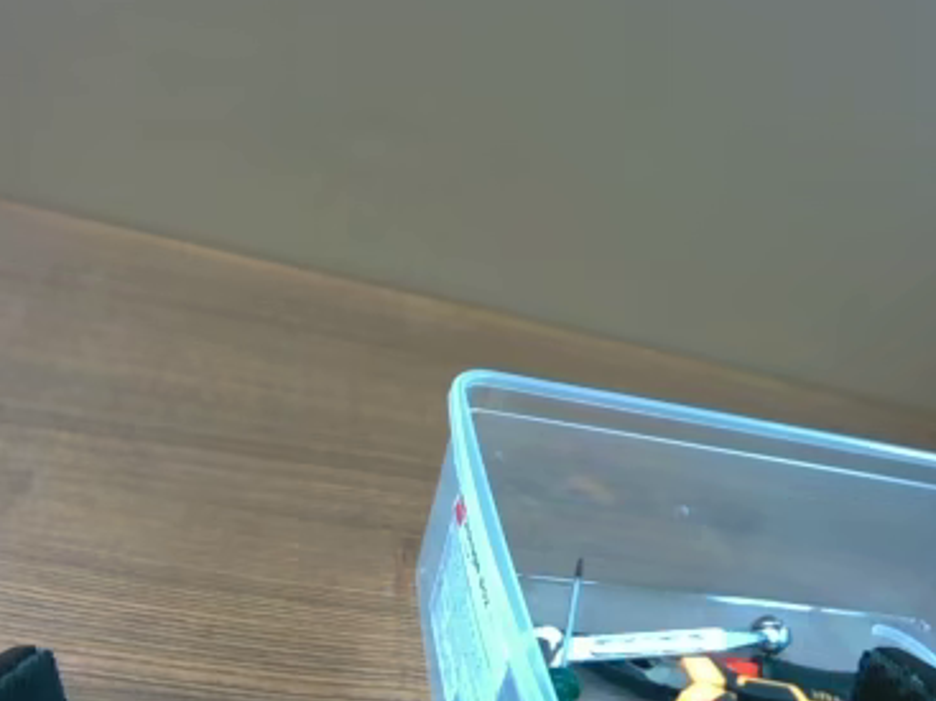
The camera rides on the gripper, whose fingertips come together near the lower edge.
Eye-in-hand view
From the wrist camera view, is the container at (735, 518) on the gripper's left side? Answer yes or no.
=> no
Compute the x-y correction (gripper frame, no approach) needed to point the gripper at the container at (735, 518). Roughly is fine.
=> Move 13 centimetres to the right and 15 centimetres down.
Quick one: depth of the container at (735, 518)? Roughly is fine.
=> The container at (735, 518) sits about 38 centimetres away.
